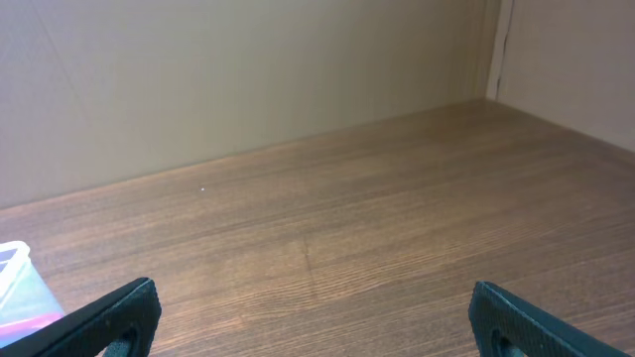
i need the depth for the surface at [130, 84]
Use mm. 526
The surface at [181, 178] is how far from the camera? Use mm. 572
Which lies at the greater depth: the surface at [273, 228] or the surface at [508, 114]? surface at [508, 114]
What's the 3D distance the surface at [273, 228] to the surface at [508, 114]? Use mm. 508
For the log: distance between the surface at [518, 55] and the surface at [130, 84]? Use mm. 700
How far away does the surface at [518, 55] sit from the point where this was shot? Use mm. 606
